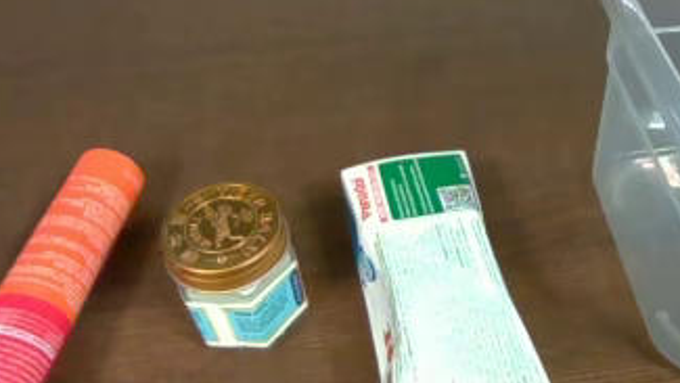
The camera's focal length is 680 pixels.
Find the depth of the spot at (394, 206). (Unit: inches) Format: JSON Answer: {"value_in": 10.0}
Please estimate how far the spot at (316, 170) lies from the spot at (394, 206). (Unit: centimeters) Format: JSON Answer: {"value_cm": 7.2}
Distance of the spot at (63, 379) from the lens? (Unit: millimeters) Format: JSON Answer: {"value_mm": 260}
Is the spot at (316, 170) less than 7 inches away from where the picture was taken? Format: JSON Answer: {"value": false}
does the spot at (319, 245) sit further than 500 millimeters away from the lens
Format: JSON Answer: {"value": false}
